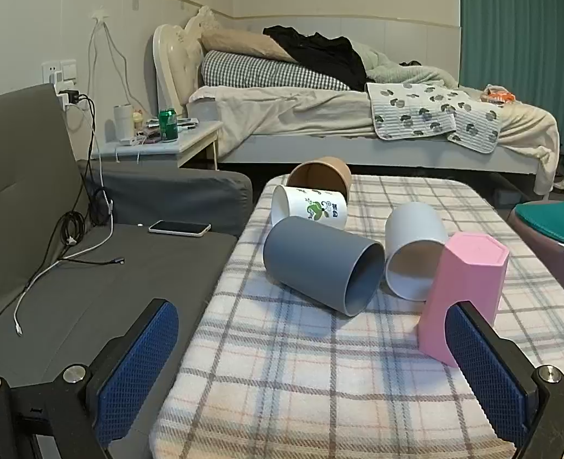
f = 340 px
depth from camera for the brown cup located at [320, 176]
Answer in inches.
18.5
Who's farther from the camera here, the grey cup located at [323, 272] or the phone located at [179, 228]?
phone
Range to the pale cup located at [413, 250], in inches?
12.4
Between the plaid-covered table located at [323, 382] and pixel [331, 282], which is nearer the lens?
plaid-covered table located at [323, 382]
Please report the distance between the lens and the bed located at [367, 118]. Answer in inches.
58.4
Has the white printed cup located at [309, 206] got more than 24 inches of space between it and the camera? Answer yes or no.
no
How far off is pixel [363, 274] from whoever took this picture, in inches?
13.0
